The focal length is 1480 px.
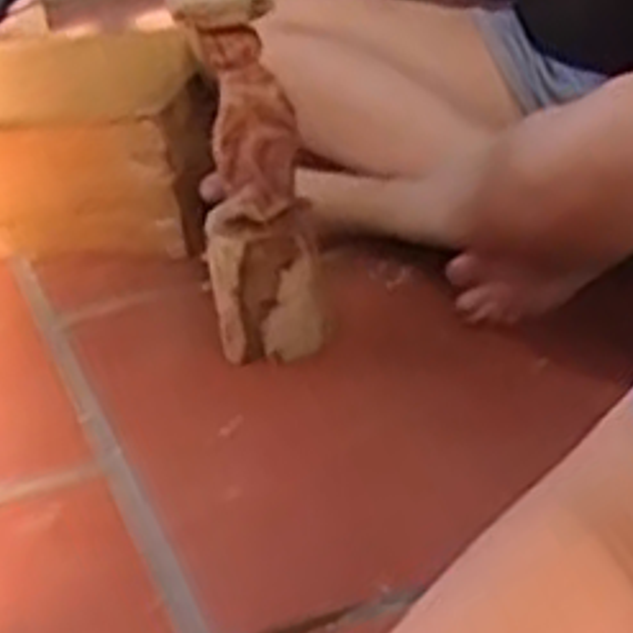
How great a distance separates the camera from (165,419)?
1132 millimetres

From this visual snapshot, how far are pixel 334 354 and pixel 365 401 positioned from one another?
7.5 cm

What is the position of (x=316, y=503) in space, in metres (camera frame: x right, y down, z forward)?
(0.000, 0.131, 1.035)

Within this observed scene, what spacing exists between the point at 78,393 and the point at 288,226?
21.4 cm

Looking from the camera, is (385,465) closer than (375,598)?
No

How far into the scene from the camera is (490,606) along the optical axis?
35.7 centimetres

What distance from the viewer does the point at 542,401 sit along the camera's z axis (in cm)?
111.8

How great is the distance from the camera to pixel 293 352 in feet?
3.91

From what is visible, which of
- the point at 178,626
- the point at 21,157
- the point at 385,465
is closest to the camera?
the point at 178,626

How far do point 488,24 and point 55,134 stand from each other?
419 mm

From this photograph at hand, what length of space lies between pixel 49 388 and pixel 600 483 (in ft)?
2.97

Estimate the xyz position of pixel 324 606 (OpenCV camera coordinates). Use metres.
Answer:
(0.005, 0.184, 0.936)

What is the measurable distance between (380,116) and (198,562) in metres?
0.54

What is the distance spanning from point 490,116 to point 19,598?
2.347ft

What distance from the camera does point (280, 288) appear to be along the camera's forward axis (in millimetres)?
1167

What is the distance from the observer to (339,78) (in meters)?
1.31

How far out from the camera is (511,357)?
1165 mm

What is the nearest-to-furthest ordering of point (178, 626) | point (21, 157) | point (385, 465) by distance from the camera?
point (178, 626) → point (385, 465) → point (21, 157)

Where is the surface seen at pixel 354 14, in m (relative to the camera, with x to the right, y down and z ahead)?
(0.033, -0.264, 1.303)

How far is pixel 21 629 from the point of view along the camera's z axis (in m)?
0.91

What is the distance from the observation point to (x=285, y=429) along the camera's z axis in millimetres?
1104

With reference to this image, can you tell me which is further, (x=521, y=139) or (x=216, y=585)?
(x=521, y=139)
